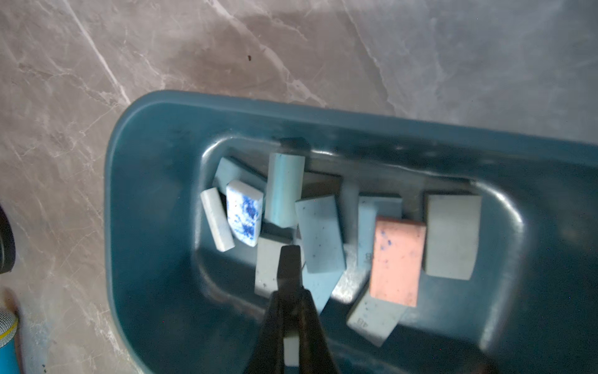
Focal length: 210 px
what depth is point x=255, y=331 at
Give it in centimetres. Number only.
16.5
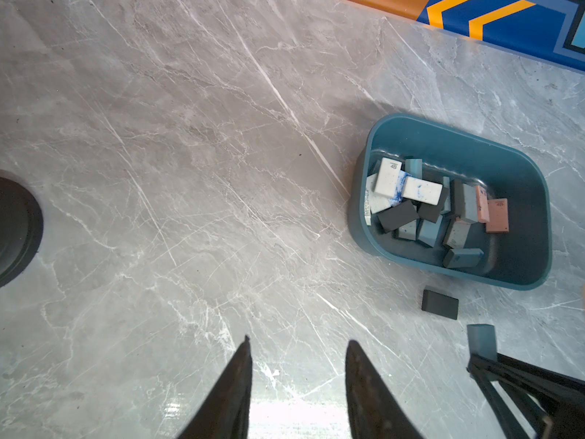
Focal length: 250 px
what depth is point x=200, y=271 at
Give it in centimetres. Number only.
28.2
